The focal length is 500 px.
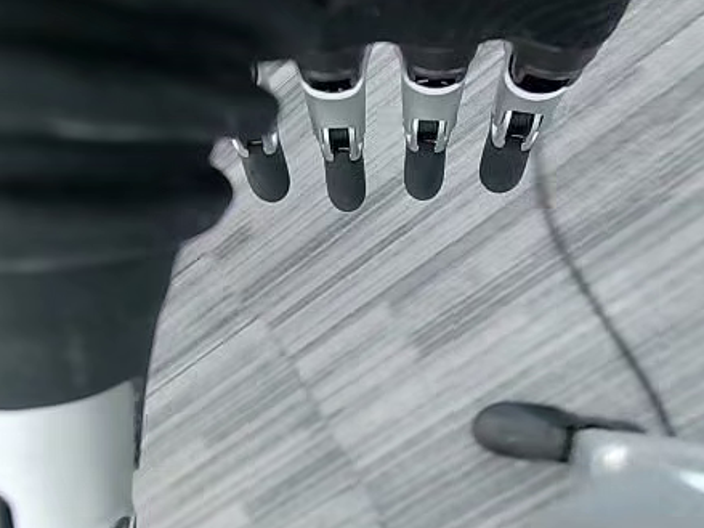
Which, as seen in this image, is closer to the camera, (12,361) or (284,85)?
(12,361)

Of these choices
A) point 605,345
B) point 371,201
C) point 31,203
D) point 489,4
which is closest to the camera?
point 31,203

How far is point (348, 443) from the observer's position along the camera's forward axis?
24.21 inches

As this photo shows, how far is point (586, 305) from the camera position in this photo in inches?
22.43

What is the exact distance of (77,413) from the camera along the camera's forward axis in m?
0.064

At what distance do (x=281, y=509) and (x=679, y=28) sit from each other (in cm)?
71.1

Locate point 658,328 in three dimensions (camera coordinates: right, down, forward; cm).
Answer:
(32.3, 6.9, 55.3)

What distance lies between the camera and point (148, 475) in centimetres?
67.8

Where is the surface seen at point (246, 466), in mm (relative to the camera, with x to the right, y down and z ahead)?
(-141, 267, 644)

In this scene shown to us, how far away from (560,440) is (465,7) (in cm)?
54.9

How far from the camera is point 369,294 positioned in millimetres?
623

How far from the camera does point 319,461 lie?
2.038ft

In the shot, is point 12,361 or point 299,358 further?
point 299,358

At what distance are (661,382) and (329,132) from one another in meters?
0.536

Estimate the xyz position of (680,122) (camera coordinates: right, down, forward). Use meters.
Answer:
(0.341, -0.145, 0.565)

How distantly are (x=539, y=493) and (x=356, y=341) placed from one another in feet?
0.879

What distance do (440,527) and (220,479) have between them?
291 millimetres

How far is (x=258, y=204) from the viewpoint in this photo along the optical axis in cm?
66.8

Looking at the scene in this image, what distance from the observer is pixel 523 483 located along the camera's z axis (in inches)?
22.28

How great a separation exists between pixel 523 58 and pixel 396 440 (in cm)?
55.1

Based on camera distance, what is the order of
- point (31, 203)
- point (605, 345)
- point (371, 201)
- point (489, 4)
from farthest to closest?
1. point (371, 201)
2. point (605, 345)
3. point (489, 4)
4. point (31, 203)

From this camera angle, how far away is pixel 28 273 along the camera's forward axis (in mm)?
53

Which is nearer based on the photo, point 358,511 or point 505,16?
point 505,16
